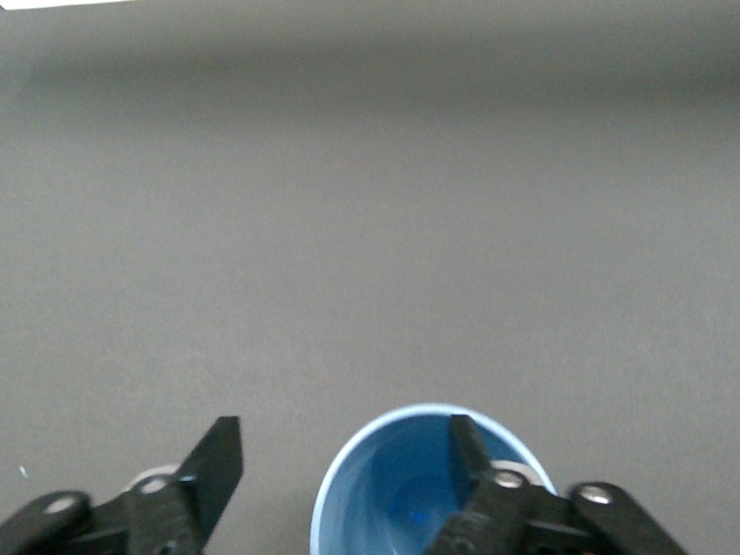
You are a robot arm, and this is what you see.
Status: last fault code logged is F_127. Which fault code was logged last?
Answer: The last fault code logged was F_127.
Identify the one closer to the camera: point column 652, row 174 or point column 569, row 434. Reply in plain English.
Answer: That's point column 569, row 434.
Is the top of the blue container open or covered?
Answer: The top of the blue container is open.
Report the depth value at the cup at column 392, row 503. Measure in centimetres. No need to be exact. Reply in plain English.
Answer: Somewhere near 22cm.
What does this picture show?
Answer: A black two-fingered gripper is over a plain grey surface, with one of its fingers overlapping a round blue container.
What's the depth to point column 636, row 47 in centimetres? No need to be exact. Reply in plain English.
Answer: Depth: 37cm.
camera to point column 589, row 214 distance pls
Measure in centimetres. No need to be exact. Reply in plain English.
Answer: Close to 30cm.
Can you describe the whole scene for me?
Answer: The view is mostly a plain grey surface, with a darker shadowy band near the top and a bright patch in the top left corner. Two black gripper fingers with metal screws reach in from the bottom edge, and the right one overlaps a blue cup-like container with a pale rim. A tiny pale speck lies on the surface at the lower left.
